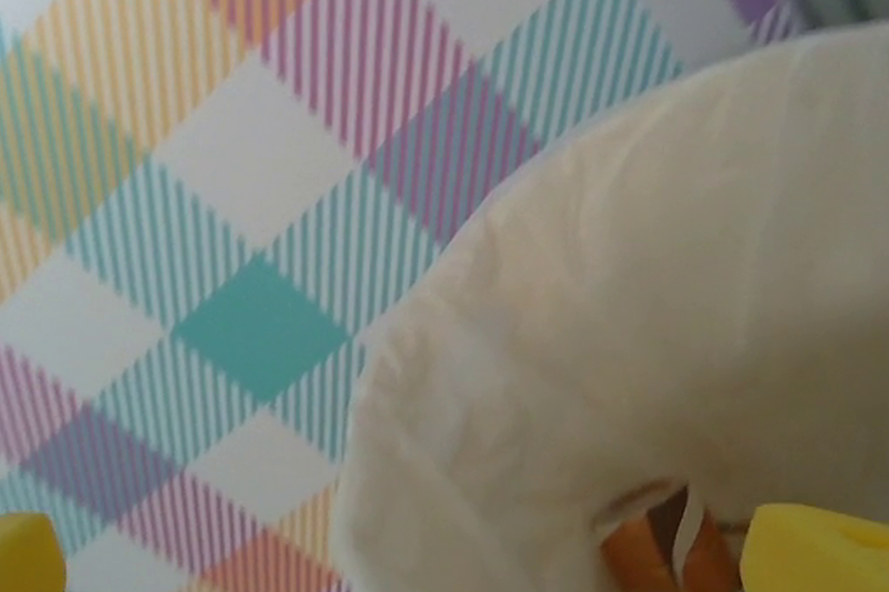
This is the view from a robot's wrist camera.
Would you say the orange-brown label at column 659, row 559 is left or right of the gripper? right
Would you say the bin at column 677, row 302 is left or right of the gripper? right
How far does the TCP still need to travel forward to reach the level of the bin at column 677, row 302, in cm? 24.5
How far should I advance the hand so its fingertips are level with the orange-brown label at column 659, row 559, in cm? 17.4
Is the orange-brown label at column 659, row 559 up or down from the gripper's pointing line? down
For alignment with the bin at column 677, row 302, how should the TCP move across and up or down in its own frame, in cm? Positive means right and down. 14.6, 9.0
